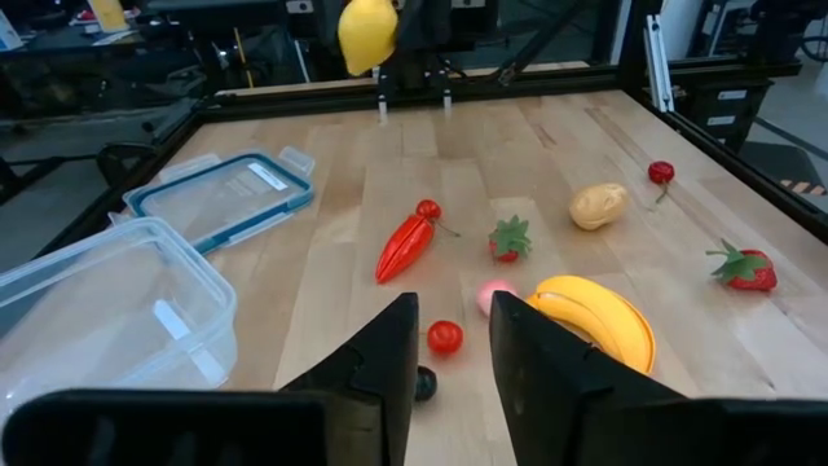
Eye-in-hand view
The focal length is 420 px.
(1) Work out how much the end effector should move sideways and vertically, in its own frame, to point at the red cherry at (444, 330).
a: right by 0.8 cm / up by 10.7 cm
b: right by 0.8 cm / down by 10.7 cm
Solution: b
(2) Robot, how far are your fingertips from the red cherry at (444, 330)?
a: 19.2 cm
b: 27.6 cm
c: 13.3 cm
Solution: a
